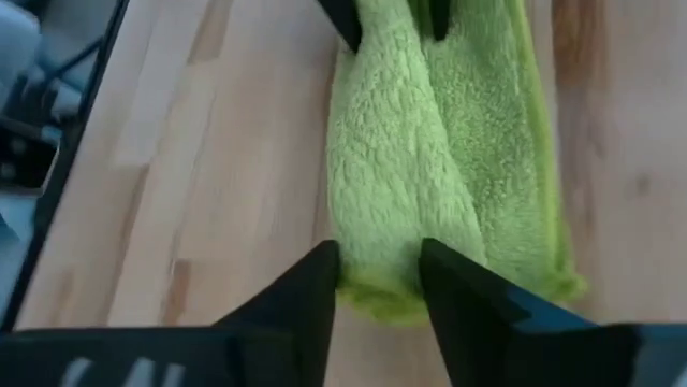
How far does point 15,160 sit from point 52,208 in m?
0.038

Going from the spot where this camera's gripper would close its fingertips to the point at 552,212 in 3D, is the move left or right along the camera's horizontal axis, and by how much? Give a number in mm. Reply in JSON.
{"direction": "right", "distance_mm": 52}

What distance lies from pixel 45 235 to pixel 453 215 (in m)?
0.286

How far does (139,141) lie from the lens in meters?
0.229

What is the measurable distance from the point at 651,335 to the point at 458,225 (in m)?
0.068

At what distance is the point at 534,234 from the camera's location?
10.3cm

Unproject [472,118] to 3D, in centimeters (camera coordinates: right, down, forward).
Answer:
(4.4, -2.6, 12.0)

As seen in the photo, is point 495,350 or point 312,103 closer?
point 495,350

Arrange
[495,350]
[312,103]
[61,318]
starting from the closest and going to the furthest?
[495,350], [312,103], [61,318]

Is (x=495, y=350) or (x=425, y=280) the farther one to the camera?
(x=425, y=280)

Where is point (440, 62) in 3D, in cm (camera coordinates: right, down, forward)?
(3.6, -5.0, 13.1)

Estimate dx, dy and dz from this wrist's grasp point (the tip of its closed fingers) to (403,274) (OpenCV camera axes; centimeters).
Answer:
(0.6, 0.4, -0.8)

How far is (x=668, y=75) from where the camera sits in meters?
0.108

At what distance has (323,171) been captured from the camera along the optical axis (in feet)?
0.513

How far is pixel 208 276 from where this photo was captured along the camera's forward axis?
0.554ft

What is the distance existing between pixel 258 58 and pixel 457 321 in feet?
0.583

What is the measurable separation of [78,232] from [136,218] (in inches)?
2.33

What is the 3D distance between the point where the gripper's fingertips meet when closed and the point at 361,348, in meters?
0.042

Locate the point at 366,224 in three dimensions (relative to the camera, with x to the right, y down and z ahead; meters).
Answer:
(0.006, 0.009, 0.105)

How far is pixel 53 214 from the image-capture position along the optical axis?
25.0cm

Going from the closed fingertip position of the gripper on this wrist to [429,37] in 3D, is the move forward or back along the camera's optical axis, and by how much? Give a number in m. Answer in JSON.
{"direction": "forward", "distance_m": 0.026}

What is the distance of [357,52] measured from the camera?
131mm

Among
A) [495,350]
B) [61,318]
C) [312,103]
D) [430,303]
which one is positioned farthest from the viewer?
[61,318]

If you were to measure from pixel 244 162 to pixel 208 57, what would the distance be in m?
0.089

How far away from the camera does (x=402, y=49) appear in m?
0.121

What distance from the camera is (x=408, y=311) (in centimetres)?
10.4
